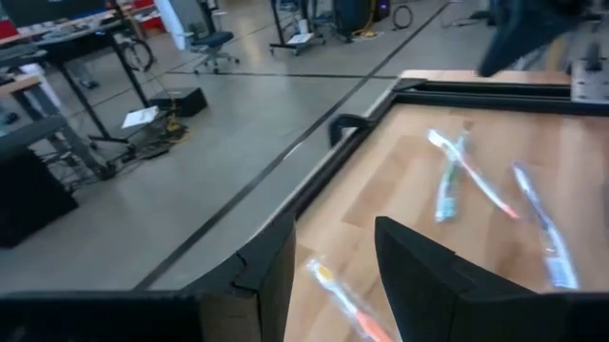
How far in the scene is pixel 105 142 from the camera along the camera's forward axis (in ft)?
9.58

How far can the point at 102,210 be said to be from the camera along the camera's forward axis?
6.922ft

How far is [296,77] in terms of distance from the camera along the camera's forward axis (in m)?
3.45

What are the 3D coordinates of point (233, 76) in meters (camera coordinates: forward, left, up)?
(3.949, 0.944, 1.253)

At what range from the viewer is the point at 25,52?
2.38 m

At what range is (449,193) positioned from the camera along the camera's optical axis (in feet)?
1.28

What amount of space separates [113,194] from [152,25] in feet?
13.57

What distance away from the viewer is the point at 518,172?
389 mm

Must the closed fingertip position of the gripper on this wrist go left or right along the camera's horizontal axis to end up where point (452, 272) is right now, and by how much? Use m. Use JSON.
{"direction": "right", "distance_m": 0.021}

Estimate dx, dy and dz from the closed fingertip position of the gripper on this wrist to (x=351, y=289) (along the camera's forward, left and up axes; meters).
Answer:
(0.204, -0.035, -0.099)

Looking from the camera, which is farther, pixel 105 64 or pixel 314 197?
pixel 105 64

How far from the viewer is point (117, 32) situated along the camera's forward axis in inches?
99.41

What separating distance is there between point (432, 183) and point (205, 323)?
1.372 ft

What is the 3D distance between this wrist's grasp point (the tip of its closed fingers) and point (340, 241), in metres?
0.27

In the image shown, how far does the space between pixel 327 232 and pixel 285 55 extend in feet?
13.82

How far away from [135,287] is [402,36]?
3.88m

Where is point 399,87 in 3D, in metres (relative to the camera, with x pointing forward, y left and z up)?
(0.640, -0.192, 0.179)

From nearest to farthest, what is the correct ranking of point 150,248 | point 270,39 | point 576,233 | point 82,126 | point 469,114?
point 576,233
point 469,114
point 150,248
point 82,126
point 270,39

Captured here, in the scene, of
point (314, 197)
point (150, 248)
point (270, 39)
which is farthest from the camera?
point (270, 39)

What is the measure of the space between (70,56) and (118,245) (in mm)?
1624

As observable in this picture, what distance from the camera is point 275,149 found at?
2293 mm

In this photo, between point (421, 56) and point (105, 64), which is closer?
point (421, 56)

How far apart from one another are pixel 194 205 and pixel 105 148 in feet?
5.19

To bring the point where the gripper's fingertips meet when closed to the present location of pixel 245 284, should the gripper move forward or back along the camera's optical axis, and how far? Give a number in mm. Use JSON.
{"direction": "back", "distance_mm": 49}

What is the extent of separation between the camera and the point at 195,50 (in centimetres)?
420.2

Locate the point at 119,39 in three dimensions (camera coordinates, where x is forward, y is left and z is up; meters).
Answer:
(2.786, 1.715, 1.231)

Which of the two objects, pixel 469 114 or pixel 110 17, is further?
pixel 110 17
